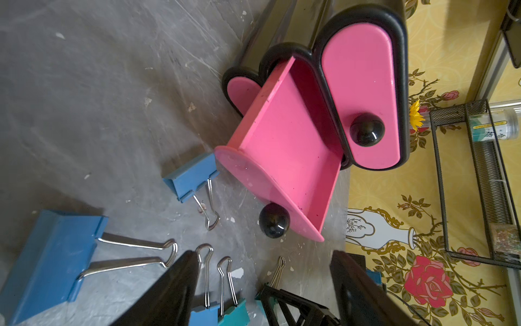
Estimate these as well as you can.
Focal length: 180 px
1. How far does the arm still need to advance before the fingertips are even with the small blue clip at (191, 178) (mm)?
Approx. 87 mm
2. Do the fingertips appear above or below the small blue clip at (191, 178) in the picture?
Below
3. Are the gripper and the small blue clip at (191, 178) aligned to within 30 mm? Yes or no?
No
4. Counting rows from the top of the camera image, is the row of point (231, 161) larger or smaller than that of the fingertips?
Smaller
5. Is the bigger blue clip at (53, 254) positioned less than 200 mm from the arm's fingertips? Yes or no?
Yes
